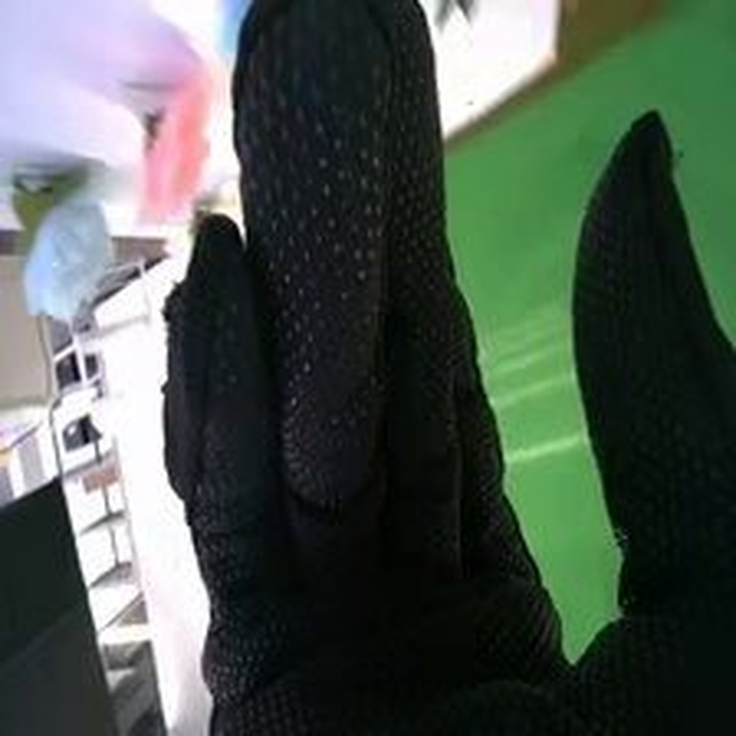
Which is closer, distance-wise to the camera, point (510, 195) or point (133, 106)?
point (133, 106)

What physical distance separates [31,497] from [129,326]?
2.17 metres

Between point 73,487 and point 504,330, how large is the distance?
4.69 meters

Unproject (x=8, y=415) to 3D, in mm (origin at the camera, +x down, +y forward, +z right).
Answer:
(49, 645, -635)

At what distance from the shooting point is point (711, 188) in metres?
0.95

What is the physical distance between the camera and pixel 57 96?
152 mm

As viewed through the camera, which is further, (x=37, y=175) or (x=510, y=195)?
(x=510, y=195)

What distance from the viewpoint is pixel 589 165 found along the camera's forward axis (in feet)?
3.44

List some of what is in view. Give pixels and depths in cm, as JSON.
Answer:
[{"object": "light blue flower", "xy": [67, 254], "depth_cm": 18.0}, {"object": "pink flower", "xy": [179, 152], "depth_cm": 15.7}]

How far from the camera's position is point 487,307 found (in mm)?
1204

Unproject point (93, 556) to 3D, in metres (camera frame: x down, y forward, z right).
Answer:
(1.210, 4.135, -3.124)

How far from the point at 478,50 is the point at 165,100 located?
0.19m

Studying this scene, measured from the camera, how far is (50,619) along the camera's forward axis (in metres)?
0.71

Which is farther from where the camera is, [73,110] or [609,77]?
[609,77]

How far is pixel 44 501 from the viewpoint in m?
0.73

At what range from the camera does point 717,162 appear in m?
0.94

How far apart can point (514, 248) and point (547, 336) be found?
185mm

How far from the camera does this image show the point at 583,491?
3.827 ft
